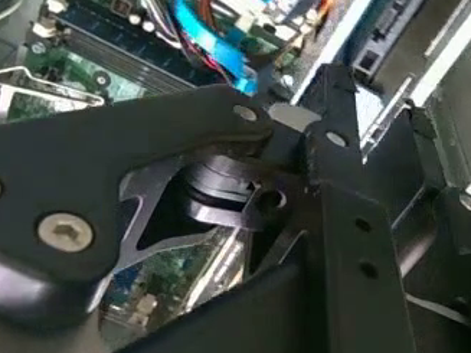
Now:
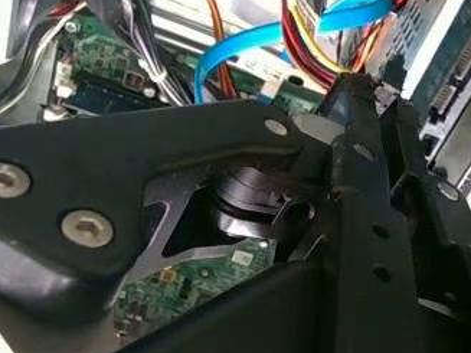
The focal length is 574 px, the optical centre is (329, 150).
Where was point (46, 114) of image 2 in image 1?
[36, 28]
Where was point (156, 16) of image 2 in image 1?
out of view
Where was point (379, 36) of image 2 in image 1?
out of view
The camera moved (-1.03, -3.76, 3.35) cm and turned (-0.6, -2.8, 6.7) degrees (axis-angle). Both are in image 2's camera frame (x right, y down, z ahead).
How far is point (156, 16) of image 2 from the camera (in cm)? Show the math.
Match in image 1: out of view, so can't triangulate
Depth by eye: about 31.5 cm
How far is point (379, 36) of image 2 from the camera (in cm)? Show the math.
Match in image 1: out of view, so can't triangulate
Depth by eye: about 24.6 cm
